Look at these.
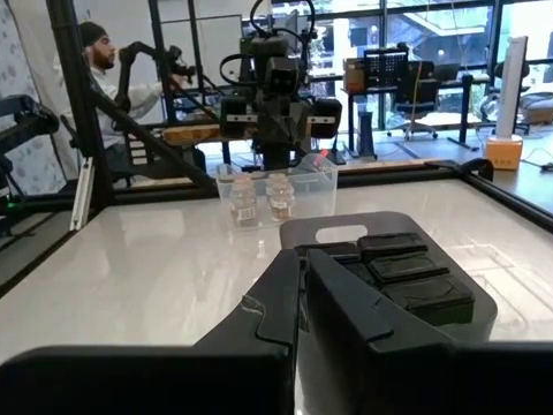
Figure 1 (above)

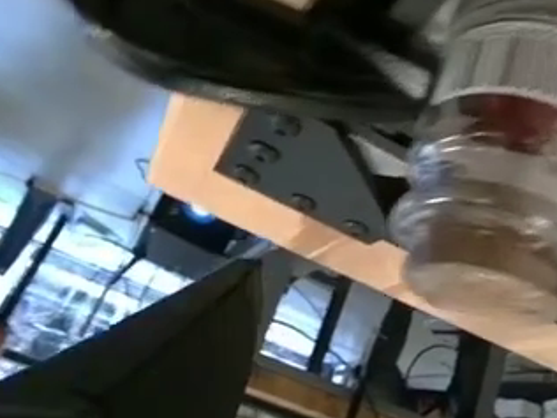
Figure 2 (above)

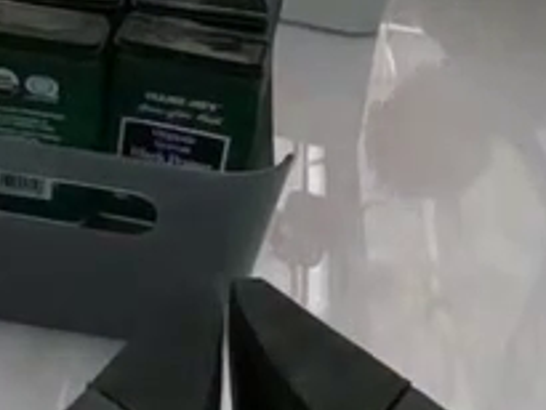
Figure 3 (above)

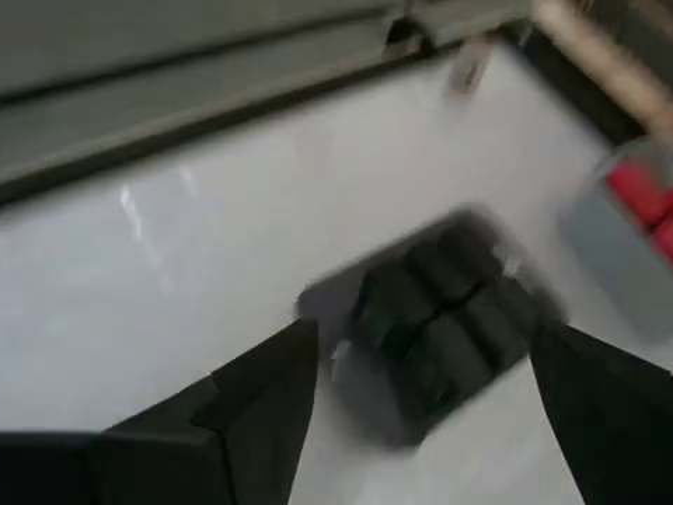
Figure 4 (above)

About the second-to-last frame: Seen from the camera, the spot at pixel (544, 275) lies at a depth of 406 mm.
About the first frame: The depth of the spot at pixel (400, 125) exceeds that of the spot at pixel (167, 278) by 3199 mm.
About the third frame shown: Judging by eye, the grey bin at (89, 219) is 286 mm from the camera.
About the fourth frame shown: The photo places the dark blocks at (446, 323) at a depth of 342 mm.
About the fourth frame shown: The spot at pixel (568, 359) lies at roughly 84 mm from the camera.
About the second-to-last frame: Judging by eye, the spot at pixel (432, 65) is 574 mm from the camera.
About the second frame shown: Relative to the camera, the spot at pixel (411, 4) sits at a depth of 104 mm.
